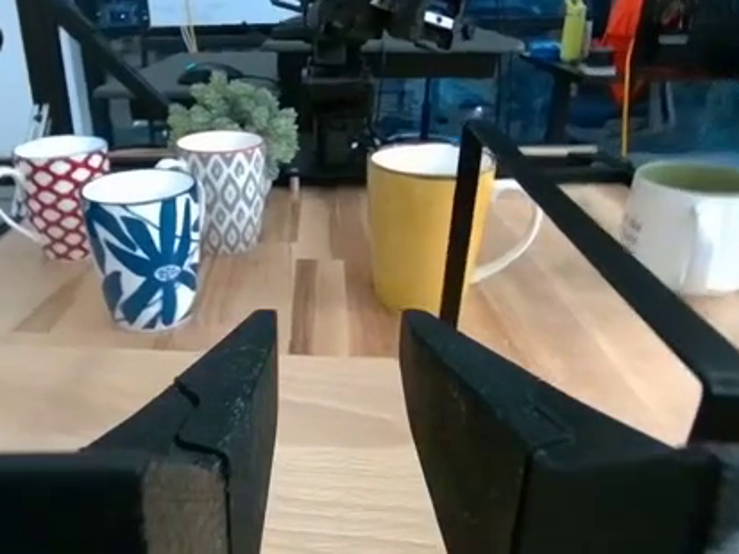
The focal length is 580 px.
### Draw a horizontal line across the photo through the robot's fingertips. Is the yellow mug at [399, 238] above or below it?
Above

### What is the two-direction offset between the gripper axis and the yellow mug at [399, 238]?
6.9 centimetres right, 9.9 centimetres down

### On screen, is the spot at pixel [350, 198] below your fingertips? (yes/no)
No

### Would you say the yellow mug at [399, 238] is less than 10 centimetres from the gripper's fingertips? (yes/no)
No

